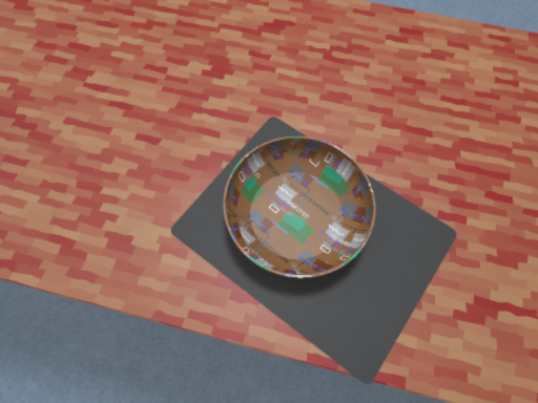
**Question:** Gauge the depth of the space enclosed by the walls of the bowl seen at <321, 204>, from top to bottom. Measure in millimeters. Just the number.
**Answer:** 48

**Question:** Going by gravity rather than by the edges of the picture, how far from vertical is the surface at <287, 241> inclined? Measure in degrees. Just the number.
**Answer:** 90

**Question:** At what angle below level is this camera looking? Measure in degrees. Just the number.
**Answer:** 68

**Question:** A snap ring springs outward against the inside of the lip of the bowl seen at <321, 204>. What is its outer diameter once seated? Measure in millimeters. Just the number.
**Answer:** 195

